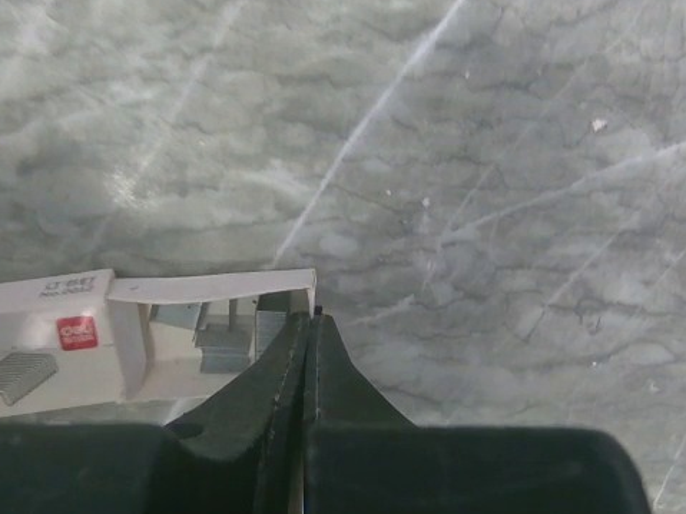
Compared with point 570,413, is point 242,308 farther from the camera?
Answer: No
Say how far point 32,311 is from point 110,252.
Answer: 2.4 cm
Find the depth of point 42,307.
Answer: 13.0 cm
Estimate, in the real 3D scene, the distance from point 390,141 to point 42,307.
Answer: 9.2 cm
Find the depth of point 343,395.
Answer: 8.9 cm
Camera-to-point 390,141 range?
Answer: 14.1 cm
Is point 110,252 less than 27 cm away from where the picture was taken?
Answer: Yes
